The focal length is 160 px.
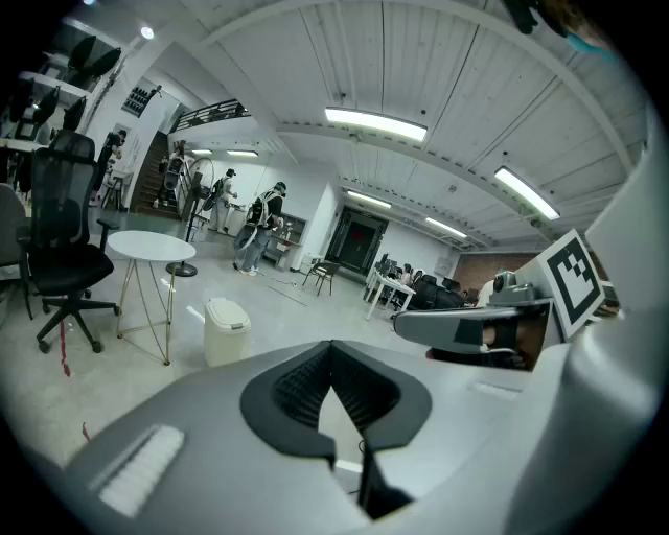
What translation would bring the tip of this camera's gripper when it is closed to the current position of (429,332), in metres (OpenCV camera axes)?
(0.072, 0.002, 0.000)

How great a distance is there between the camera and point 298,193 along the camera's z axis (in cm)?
370.3

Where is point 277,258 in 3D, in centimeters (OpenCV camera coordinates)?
(-122.6, -14.4, 355.3)

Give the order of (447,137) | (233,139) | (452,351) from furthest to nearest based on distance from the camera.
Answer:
1. (233,139)
2. (447,137)
3. (452,351)

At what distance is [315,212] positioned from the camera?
3.65 meters

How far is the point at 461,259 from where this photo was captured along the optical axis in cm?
459.3

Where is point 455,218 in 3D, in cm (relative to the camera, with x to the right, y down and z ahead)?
(350.2, -129.2, 366.1)

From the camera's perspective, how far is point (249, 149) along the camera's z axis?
3.78 meters

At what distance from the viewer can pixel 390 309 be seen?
12.201 feet

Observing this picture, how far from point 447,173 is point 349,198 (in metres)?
3.25

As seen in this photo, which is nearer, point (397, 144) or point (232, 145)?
point (397, 144)

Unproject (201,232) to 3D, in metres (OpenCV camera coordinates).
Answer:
(-2.716, -0.682, 2.745)

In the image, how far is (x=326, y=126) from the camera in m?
2.21

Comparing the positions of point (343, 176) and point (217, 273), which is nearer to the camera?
point (217, 273)

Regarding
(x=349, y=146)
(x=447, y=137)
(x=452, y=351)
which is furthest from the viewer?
(x=349, y=146)

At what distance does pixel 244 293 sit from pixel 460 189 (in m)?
4.09

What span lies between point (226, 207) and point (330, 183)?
2697 mm

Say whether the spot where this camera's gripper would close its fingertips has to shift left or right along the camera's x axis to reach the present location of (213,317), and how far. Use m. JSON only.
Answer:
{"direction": "left", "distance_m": 0.618}

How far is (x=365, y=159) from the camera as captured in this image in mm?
2843

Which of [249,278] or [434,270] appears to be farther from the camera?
[434,270]

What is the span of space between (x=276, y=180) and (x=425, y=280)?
4.43 m

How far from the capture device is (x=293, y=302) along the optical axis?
86.41 inches

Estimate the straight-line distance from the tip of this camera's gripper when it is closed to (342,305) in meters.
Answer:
2.83

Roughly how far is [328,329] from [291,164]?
4.06 m

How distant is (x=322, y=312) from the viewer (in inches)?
88.34

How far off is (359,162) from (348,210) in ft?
6.79

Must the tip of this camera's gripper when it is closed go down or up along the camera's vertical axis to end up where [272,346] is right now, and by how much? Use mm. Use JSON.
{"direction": "down", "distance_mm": 636}
